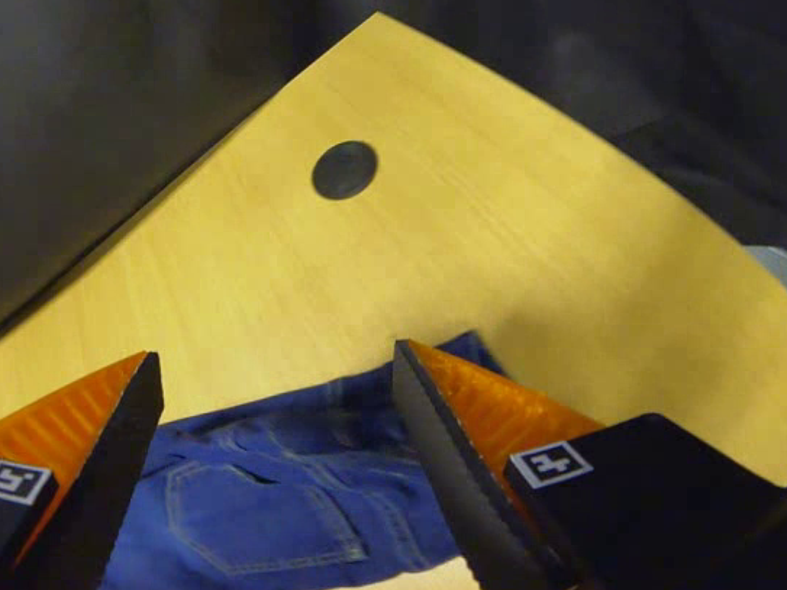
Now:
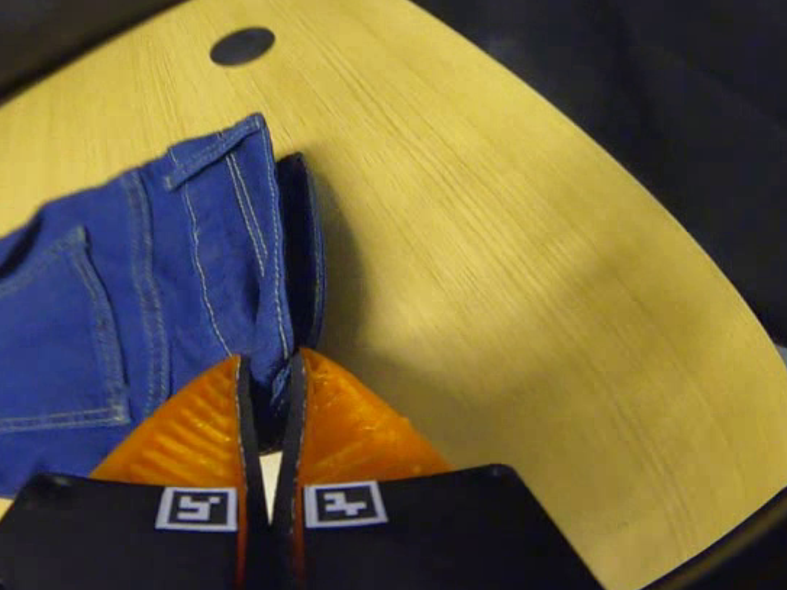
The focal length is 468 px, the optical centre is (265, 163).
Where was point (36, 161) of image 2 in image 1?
[179, 324]
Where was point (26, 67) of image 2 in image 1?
[121, 213]
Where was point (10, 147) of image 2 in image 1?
[141, 306]
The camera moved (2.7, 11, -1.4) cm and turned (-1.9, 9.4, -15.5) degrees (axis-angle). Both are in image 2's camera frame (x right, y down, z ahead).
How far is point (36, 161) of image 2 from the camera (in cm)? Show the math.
Same point in image 1: (179, 324)
Lens distortion: too large to triangulate
Depth ~ 36.6 cm
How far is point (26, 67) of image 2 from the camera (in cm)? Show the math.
Same point in image 1: (121, 213)
Lens distortion: too large to triangulate
Depth ~ 44.9 cm
